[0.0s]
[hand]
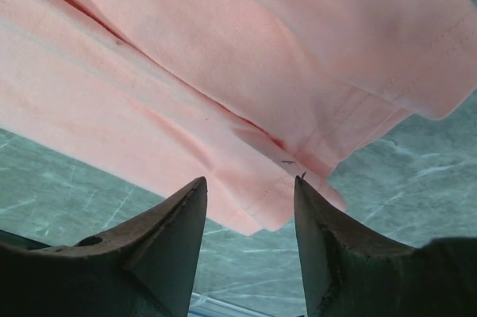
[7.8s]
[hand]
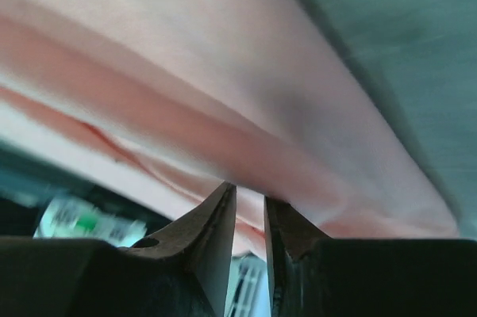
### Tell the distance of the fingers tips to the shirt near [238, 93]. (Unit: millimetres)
Approx. 59mm

